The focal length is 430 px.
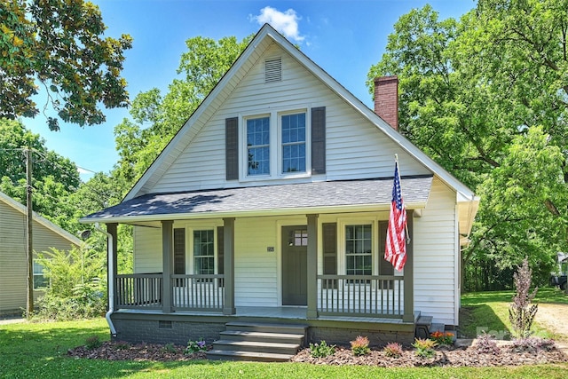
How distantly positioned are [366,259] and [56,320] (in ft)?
41.7

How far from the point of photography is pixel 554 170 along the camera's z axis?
14.9 metres

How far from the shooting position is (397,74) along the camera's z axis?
2119cm

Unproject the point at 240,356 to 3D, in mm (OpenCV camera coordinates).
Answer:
(-884, 3356, 8641)

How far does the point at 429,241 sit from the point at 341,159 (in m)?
2.90

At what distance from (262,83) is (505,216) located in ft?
44.3

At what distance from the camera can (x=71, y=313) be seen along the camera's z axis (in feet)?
54.9

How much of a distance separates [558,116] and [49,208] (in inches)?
1346

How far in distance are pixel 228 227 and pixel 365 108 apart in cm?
430

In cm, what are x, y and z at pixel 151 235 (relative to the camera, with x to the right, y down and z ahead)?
(-399, 139, 1292)

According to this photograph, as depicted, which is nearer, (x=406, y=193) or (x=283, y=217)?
(x=406, y=193)

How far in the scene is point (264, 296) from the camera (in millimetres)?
11312

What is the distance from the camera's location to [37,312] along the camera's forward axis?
57.9 ft

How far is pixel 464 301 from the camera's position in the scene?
1859 cm

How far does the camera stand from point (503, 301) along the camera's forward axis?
16.2 metres

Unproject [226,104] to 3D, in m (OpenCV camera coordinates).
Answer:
(-1.61, -2.39, 12.05)

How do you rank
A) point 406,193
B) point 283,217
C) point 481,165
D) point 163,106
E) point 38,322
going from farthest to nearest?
point 163,106
point 481,165
point 38,322
point 283,217
point 406,193

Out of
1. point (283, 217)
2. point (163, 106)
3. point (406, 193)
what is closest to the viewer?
point (406, 193)

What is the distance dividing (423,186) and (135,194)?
26.9 ft

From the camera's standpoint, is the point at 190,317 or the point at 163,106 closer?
the point at 190,317

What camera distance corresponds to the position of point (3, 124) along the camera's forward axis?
1453 inches

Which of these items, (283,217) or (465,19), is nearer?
(283,217)

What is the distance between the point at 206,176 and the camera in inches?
482
